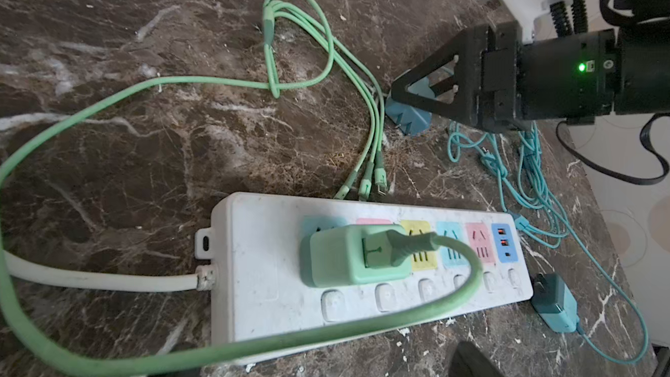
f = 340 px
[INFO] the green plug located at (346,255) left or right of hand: right
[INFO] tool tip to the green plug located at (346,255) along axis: 0.060 meters
